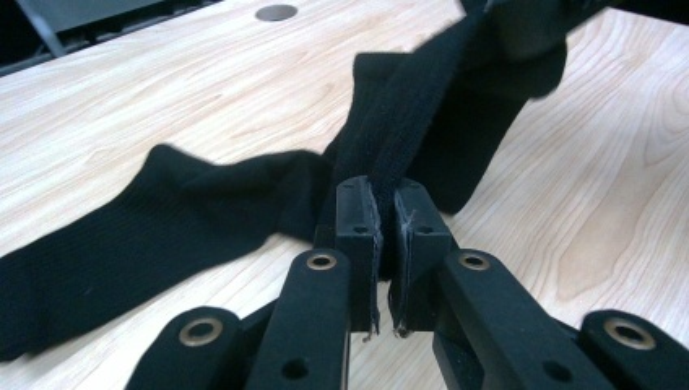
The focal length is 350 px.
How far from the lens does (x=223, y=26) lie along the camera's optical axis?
0.40m

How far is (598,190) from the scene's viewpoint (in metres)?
0.21

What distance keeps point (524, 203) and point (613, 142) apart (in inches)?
3.76

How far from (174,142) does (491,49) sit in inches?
9.08

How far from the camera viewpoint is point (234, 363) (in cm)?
5.7

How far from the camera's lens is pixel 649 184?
216 mm

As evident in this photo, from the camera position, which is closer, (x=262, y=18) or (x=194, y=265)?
(x=194, y=265)

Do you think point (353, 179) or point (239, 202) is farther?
point (239, 202)

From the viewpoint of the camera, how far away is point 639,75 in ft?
0.97

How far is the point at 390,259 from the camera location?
0.09 m

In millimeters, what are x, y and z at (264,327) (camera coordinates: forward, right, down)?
(68, -16, 26)

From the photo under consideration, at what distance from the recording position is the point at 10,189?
0.24m

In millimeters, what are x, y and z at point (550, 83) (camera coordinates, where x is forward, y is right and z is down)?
(135, 79, -43)

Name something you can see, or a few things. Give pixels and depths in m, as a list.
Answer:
- sock (423,106): 0.097 m

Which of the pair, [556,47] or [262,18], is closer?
[556,47]

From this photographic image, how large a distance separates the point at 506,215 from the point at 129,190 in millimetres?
221

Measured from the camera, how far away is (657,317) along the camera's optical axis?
0.534 feet

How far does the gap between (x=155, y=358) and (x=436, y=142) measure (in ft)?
0.49
